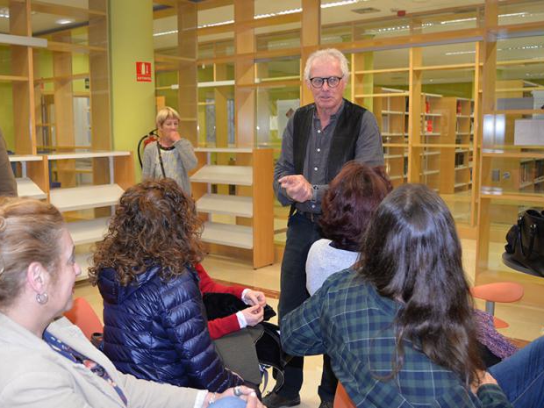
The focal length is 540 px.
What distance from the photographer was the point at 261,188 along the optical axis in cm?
544

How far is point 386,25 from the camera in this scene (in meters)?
6.29

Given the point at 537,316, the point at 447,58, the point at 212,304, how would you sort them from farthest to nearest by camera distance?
1. the point at 447,58
2. the point at 537,316
3. the point at 212,304

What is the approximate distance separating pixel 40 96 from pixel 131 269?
775 cm

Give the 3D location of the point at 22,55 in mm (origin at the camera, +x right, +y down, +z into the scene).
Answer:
(-2312, -1373, 4992)

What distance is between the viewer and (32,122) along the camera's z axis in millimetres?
5071

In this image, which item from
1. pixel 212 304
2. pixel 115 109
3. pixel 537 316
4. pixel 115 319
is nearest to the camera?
pixel 115 319

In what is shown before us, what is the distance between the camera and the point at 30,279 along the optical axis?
1097 millimetres

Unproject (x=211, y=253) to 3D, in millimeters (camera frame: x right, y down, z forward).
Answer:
(-716, 577, 6338)

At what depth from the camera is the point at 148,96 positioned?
19.3ft

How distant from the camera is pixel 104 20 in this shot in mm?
5647

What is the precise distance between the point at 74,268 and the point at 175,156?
3852 mm

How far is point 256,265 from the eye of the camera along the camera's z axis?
553 centimetres

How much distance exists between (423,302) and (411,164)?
7245mm

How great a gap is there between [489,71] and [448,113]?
6.36 meters

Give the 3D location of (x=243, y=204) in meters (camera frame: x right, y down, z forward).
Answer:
(-0.30, 0.01, 5.62)

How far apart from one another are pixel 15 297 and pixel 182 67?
18.9 feet

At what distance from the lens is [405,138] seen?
9781 mm

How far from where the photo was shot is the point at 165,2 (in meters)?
6.43

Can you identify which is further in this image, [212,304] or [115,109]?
[115,109]

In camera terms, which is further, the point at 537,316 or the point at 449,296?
the point at 537,316

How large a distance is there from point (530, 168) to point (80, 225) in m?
4.11

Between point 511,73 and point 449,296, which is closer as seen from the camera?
point 449,296
